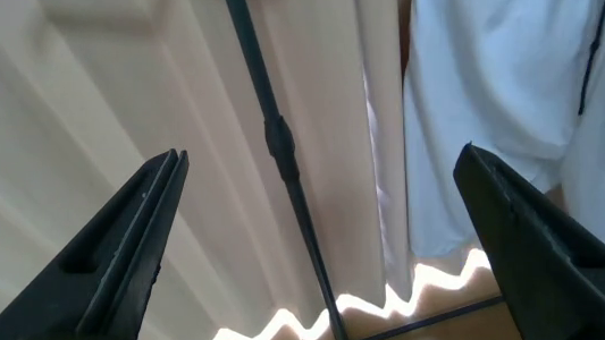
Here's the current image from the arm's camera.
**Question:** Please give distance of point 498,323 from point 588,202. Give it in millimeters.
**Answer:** 623 millimeters

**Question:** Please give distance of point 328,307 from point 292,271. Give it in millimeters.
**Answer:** 198 millimeters

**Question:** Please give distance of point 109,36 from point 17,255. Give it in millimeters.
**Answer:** 526 millimeters

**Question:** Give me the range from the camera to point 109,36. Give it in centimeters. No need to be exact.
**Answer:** 51 centimeters

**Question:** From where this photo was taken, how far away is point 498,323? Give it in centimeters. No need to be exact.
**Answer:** 102 centimeters

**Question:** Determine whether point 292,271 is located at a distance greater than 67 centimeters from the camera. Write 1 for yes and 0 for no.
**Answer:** 1

